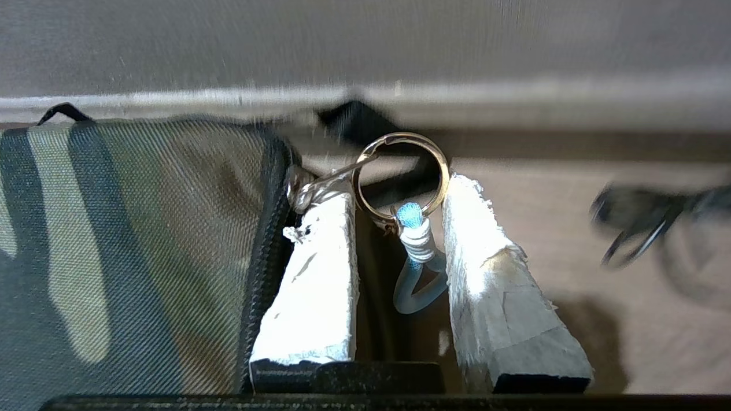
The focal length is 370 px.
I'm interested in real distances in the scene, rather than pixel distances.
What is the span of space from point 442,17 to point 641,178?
177 mm

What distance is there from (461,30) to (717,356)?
0.232 meters

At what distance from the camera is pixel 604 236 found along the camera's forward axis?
0.245 m

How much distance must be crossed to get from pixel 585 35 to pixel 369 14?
0.324 ft

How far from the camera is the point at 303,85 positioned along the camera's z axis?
243 mm

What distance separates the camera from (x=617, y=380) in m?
0.221

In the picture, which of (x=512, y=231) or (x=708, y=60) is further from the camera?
(x=512, y=231)

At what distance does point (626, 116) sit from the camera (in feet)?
0.667

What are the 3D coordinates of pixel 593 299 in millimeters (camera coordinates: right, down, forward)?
(146, 61, 238)

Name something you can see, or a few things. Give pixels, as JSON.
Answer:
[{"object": "key ring", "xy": [399, 170]}, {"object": "zipper", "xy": [265, 245]}]

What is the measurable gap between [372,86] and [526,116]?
0.309 ft

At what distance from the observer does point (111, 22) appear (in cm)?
22.0

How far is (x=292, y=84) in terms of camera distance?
24.4cm

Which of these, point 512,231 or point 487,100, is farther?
point 512,231

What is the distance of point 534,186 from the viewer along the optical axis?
0.877 feet

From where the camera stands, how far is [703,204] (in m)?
0.231

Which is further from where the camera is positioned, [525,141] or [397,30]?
[525,141]

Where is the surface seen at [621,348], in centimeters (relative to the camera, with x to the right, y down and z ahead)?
(15.6, 8.7, 22.5)
